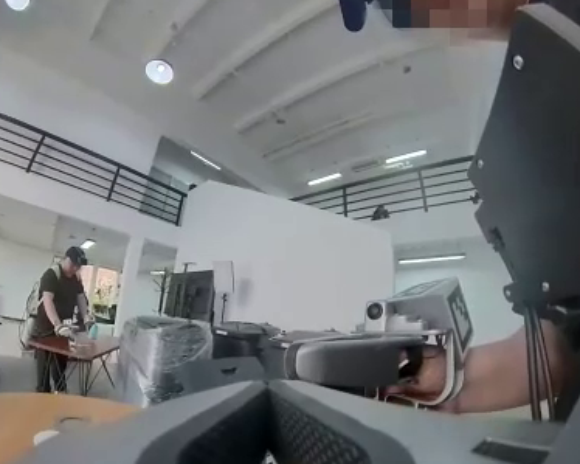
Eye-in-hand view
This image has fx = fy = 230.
Of point [317, 264] and point [245, 289], nearest the camera position is point [317, 264].
From where the picture was taken, point [220, 131] is about 8.28 m away.
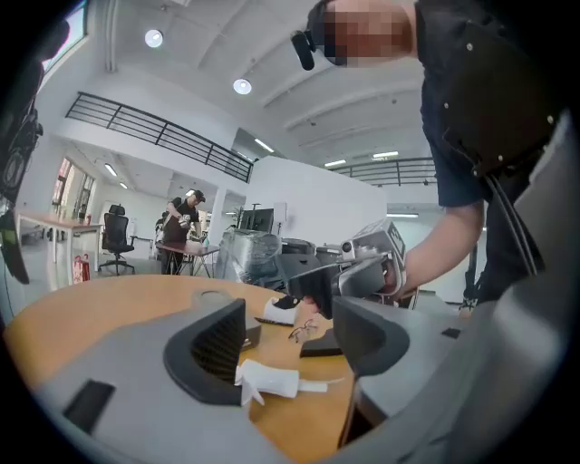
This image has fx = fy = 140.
Of point [305, 237] and point [286, 270], nearest the camera position is point [286, 270].
From where the picture was taken, point [363, 210] is about 3.08 m away.
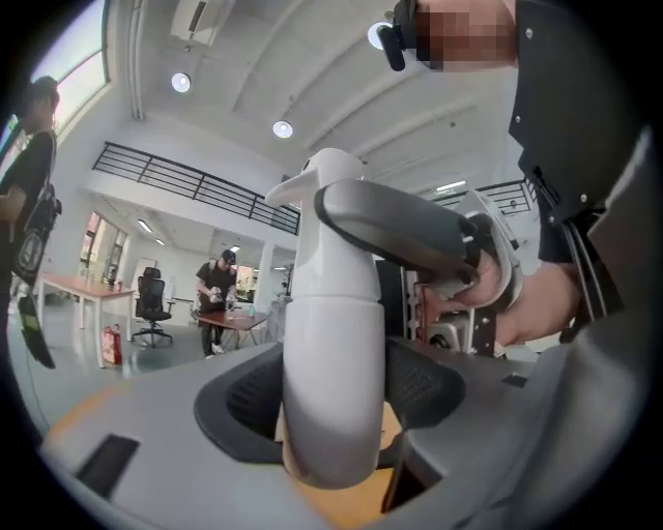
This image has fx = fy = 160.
Of point [205, 187] and point [369, 119], nearest the camera position is point [205, 187].
From where the picture was taken, point [225, 185] is about 4.84 m away.
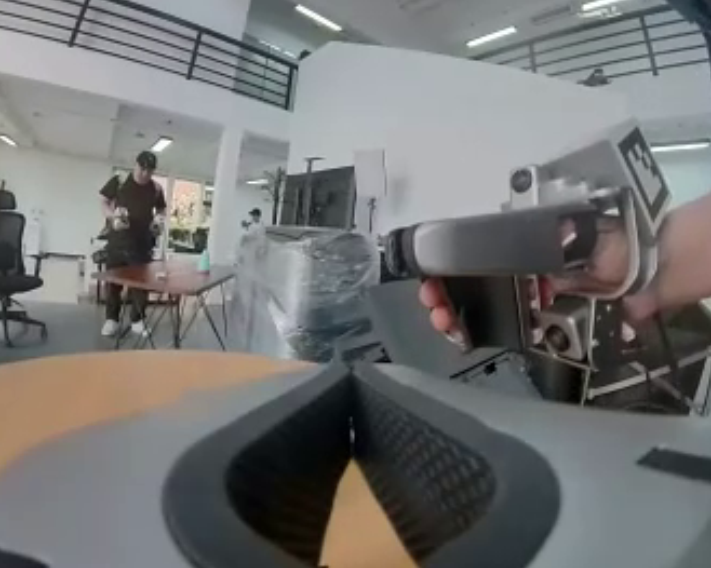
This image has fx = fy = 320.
From where the picture was taken, point [629, 63] is about 3.50 m away.
